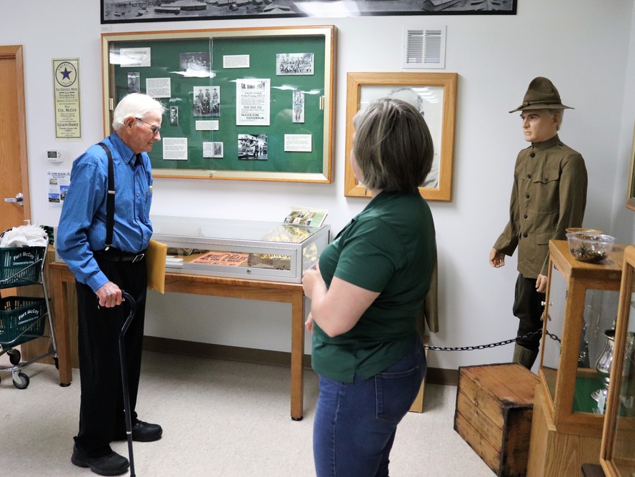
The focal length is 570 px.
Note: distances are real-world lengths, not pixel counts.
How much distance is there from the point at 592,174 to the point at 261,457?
2362mm

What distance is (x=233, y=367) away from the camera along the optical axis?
152 inches

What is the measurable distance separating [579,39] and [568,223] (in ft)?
3.83

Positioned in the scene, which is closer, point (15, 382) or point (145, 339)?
point (15, 382)

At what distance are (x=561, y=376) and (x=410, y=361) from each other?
0.70 meters

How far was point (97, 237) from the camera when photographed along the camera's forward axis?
2414mm

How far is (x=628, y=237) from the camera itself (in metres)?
2.90

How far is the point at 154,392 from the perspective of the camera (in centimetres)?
343

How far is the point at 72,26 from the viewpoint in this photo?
12.8 feet

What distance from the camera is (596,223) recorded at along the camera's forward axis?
10.7 ft

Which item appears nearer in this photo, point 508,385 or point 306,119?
point 508,385

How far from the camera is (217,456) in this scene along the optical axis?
2.75m

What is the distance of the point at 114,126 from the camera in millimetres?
2507

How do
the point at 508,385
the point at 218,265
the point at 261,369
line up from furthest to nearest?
the point at 261,369
the point at 218,265
the point at 508,385

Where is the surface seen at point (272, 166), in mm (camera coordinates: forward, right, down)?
(3676, -291, -462)

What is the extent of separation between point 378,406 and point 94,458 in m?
1.71

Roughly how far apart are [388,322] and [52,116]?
346 cm

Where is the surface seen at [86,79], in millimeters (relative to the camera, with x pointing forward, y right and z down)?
(3917, -1601, -1100)

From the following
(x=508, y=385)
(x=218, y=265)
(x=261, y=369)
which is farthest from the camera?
(x=261, y=369)

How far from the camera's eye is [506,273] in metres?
3.45

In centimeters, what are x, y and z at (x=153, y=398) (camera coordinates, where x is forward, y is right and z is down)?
(335, -97, 95)

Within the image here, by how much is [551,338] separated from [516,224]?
3.47ft

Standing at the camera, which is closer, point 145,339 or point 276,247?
point 276,247
